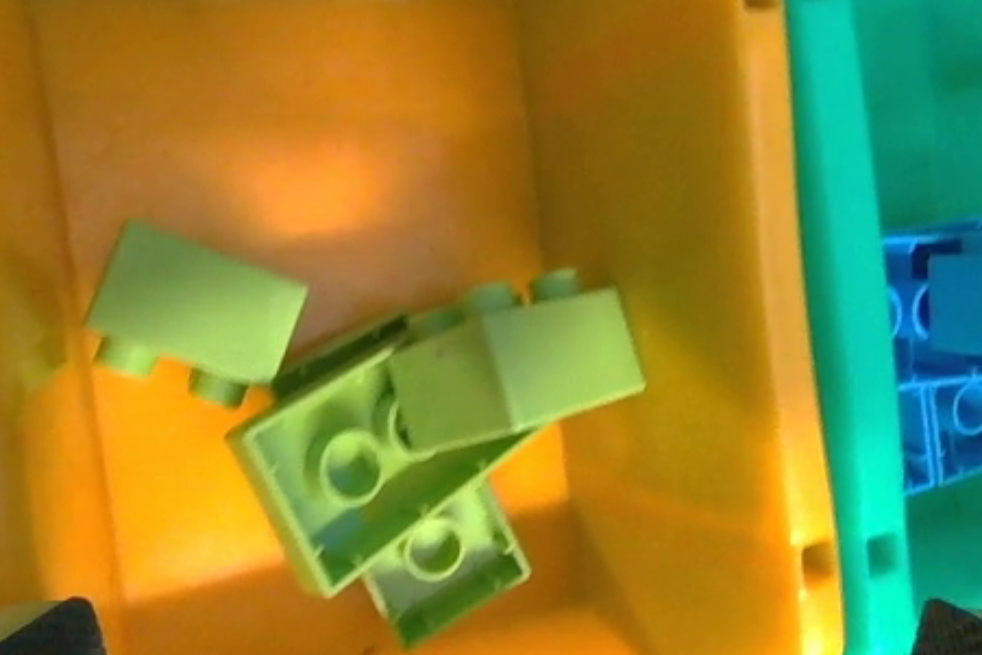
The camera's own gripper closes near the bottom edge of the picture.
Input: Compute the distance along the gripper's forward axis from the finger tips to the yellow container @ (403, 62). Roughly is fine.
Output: ~12 cm
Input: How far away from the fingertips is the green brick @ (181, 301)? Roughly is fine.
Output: ~8 cm
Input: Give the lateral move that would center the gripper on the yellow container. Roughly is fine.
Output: left 2 cm
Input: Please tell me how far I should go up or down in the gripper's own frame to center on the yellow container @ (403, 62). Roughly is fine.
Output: up 4 cm
